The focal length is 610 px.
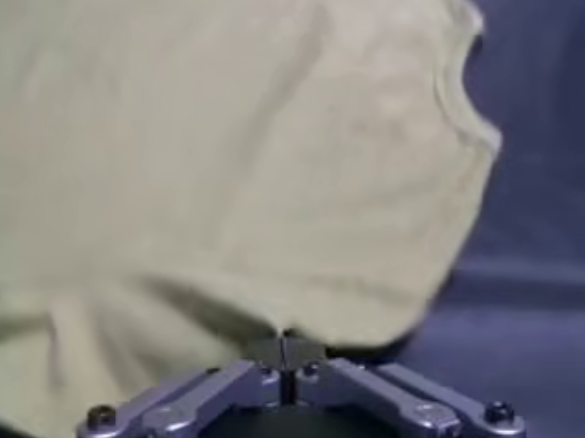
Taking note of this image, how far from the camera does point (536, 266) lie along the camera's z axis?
1.092 feet

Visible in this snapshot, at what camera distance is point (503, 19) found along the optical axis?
1.696 feet

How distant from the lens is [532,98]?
43.9 centimetres

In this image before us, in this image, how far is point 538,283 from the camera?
0.326 metres

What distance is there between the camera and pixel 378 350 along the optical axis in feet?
0.971

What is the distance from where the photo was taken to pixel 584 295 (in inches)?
12.50

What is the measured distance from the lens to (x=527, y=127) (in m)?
0.416

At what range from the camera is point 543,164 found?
39.0 cm

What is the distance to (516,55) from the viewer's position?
1.569 feet
